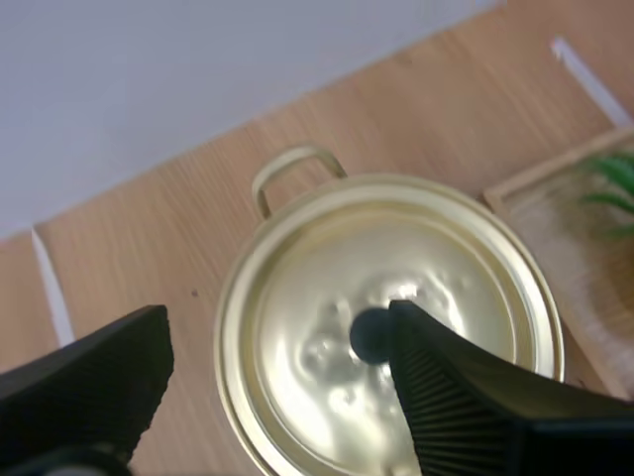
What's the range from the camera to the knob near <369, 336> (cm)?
16.9 centimeters
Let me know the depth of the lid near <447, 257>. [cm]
20.3 centimeters
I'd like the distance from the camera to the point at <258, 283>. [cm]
21.3 centimeters
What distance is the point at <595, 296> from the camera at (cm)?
24.8 centimeters
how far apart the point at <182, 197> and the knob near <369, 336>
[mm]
211 millimeters
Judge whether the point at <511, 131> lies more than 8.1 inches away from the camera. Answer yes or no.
Yes
